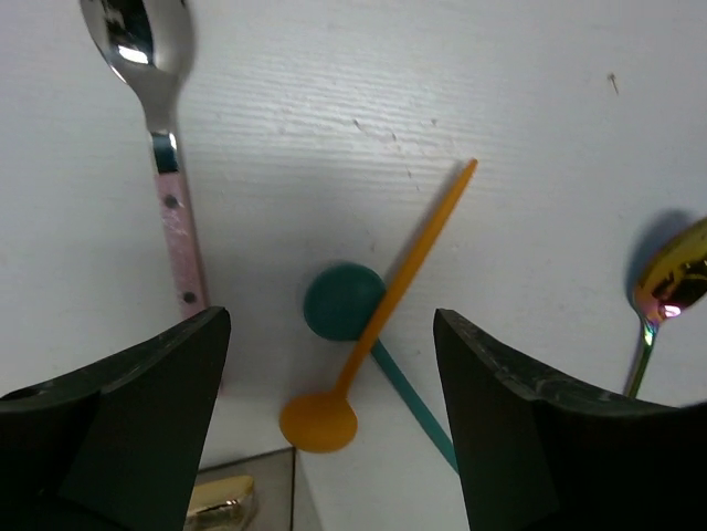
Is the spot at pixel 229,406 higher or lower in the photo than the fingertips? lower
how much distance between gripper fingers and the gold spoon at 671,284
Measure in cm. 17.7
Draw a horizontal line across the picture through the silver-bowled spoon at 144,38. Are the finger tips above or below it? below
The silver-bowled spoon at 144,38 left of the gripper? yes
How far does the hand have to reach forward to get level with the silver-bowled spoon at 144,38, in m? 0.111
